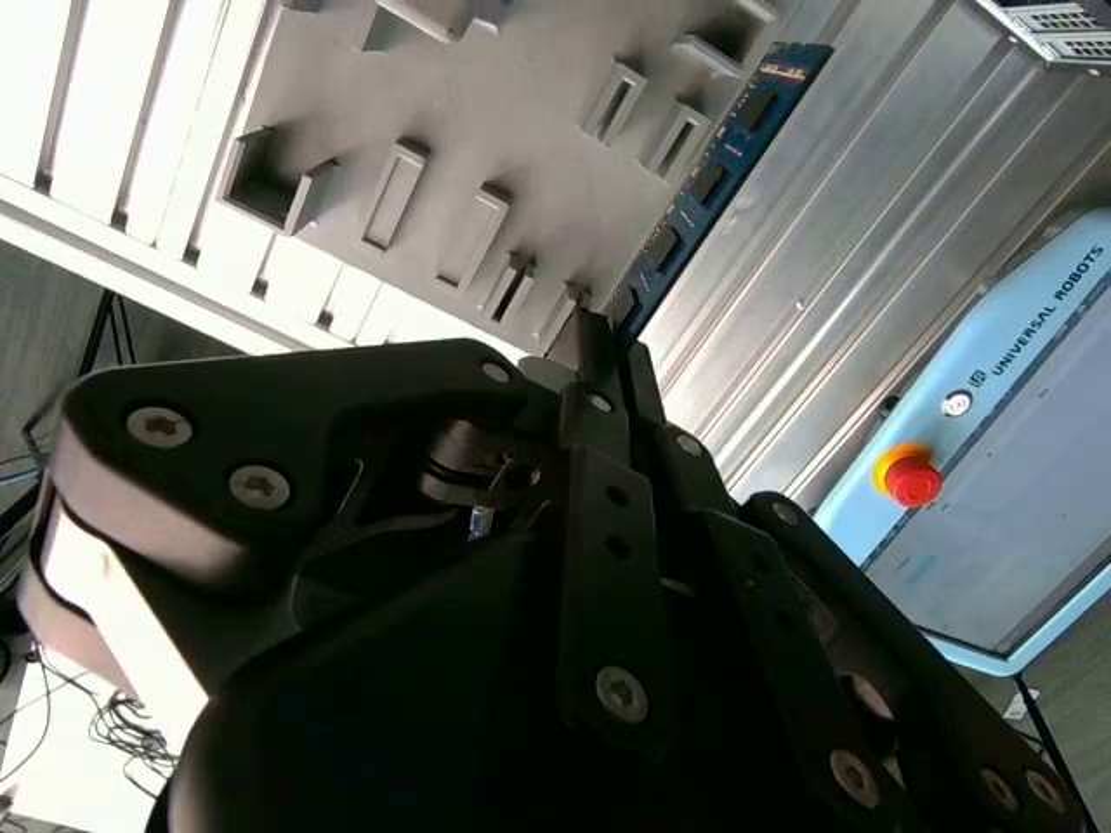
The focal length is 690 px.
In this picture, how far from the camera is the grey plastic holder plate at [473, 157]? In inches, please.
13.8 inches

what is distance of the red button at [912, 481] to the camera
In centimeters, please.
39.2 centimeters

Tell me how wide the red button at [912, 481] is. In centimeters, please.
3.0 centimeters

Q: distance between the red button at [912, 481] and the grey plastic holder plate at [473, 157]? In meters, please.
0.303 meters

